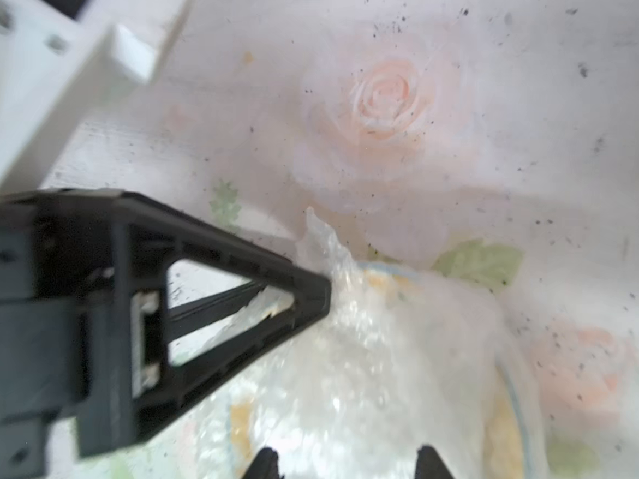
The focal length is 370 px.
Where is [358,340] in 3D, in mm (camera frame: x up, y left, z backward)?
(-40, -17, -151)

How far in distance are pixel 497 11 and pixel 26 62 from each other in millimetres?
178

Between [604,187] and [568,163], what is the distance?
1.7 centimetres

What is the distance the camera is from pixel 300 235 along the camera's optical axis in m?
0.204

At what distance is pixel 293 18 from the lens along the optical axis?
20.1cm

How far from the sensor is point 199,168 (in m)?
0.230

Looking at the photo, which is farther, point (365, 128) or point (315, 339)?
point (365, 128)

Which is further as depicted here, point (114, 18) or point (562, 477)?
point (562, 477)

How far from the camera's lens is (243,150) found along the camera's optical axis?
217 millimetres

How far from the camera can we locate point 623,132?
14.3 centimetres

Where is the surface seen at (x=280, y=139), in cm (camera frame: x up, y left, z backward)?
(5.1, 2.1, -20.7)

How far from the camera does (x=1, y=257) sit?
94 millimetres

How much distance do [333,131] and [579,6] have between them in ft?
0.386

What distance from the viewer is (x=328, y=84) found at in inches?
7.66

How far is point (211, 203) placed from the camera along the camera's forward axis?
0.227m
